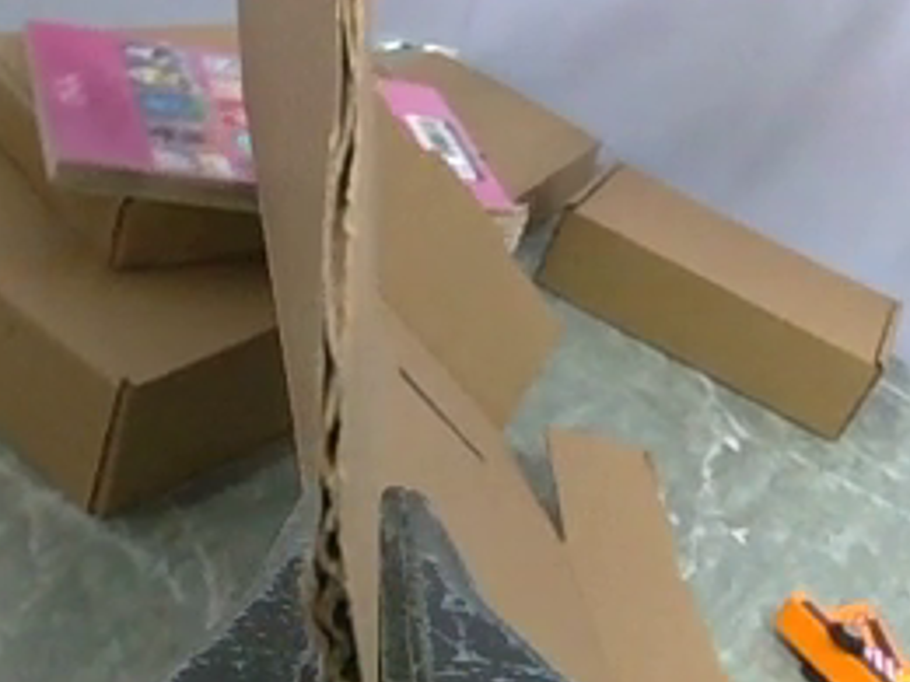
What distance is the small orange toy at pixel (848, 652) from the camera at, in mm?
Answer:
Depth: 553mm.
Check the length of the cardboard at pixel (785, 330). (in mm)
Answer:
Probably 178mm.
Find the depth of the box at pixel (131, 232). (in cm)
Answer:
I'd estimate 52.7cm.
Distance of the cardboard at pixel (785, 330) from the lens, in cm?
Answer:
The depth is 70.4cm.
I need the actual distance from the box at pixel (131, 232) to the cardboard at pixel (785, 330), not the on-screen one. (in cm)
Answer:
Just about 35.3cm.
